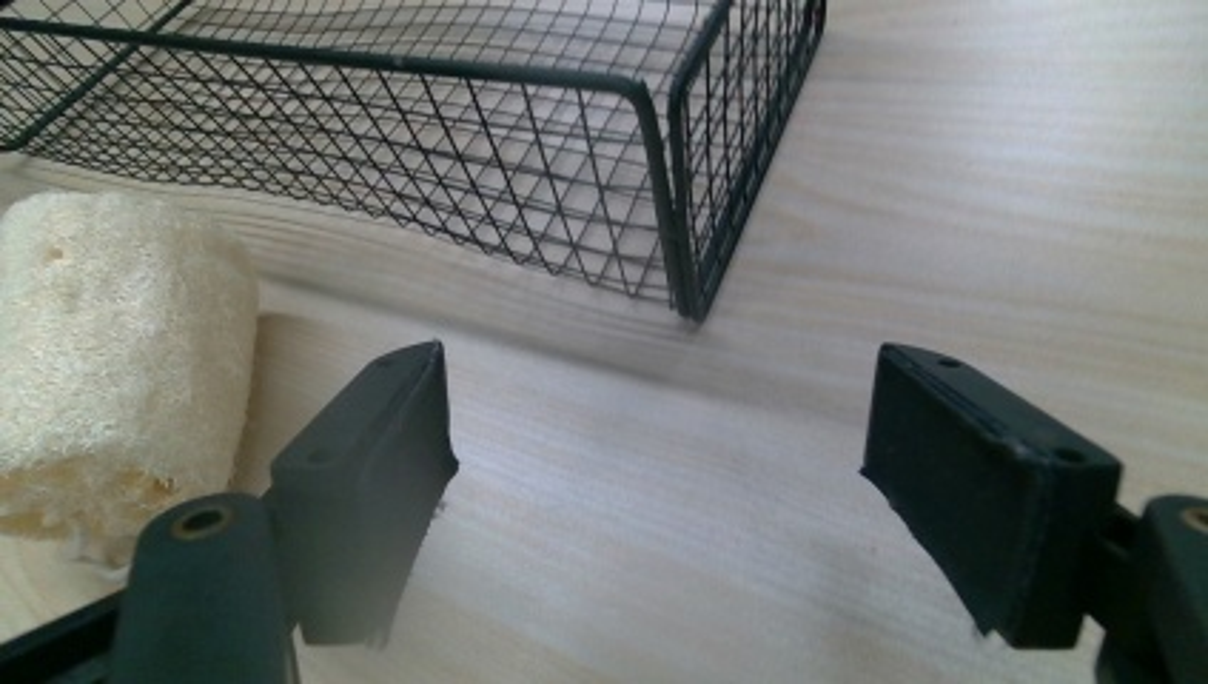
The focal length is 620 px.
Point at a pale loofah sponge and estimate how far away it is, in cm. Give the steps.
Position in the image: (126, 277)
Edges: (129, 198), (129, 534)
Apparent span = 534 - 198 = 336 px
Actual span ≈ 8.9 cm
Depth = focal length · actual span / apparent span = 620 · 8.9 / 336 = 16.4 cm
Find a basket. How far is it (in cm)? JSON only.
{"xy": [551, 132], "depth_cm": 21.5}
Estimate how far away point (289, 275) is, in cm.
22.1
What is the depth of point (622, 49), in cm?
25.1
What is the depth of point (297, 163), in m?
0.26
